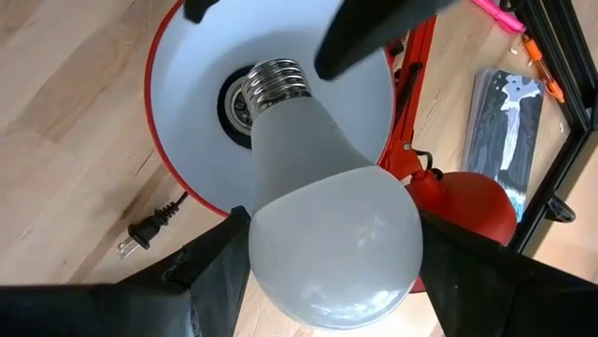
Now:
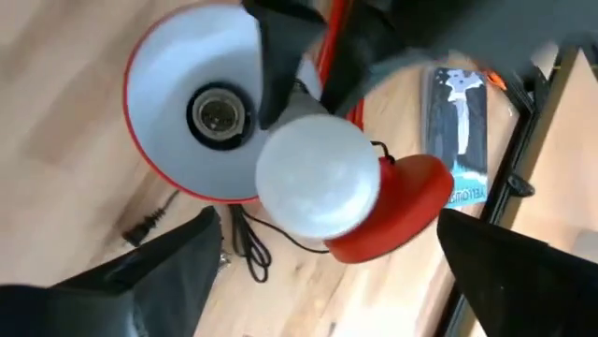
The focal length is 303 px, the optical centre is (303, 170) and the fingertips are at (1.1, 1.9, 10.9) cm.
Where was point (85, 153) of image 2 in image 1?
[93, 131]
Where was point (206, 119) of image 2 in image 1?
[240, 109]
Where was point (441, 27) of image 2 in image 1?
out of view
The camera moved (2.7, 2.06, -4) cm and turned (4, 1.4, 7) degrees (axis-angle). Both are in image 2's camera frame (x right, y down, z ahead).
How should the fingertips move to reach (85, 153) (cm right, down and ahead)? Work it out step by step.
In image 1: (93, 131)
Lens distortion: small
With the camera's turn undone = (93, 131) rotated by (-4, -1.4, -7) degrees = (81, 178)
Disparity in y = 178 − 153 = 25 px
Pixels from centre = 178 − 170 = 8 px
Depth = (focal length × move down − pixels from centre × move ahead) ÷ disparity = (303 × 2.06 − 8 × (-4)) ÷ 25 = (624.18 − (-32)) ÷ 25 = 656.18 ÷ 25 = 26.2 cm
Right of the camera ≈ -19.1 cm
Down from the camera ≈ -1.5 cm
Offset = (right, down, depth) − fingertips = (-19.1, -1.5, 26.2) − (1.1, 1.9, 10.9) = (-20.2, -3.4, 15.3) cm
Between the fingers? no
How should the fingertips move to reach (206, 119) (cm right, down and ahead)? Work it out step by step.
In image 1: (240, 109)
Lens distortion: small
With the camera's turn undone = (240, 109) rotated by (-4, -1.4, -7) degrees = (227, 139)
Disparity in x = 227 − 206 = 21 px
Pixels from centre = 227 − 303 = -76 px
Depth = (focal length × move right − pixels from centre × move ahead) ÷ disparity = (303 × 2.7 − (-76) × (-4)) ÷ 21 = (818.1 − 304) ÷ 21 = 514.1 ÷ 21 = 24.5 cm
Right of the camera = (x − centre x) × depth ÷ focal length = (206 − 303) × 24.5 ÷ 303 = -7.8 cm
Down from the camera = (y − centre y) × depth ÷ focal length = (119 − 170) × 24.5 ÷ 303 = -4.1 cm
Offset = (right, down, depth) − fingertips = (-7.8, -4.1, 24.5) − (1.1, 1.9, 10.9) = (-8.9, -6.0, 13.6) cm
Between the fingers? no
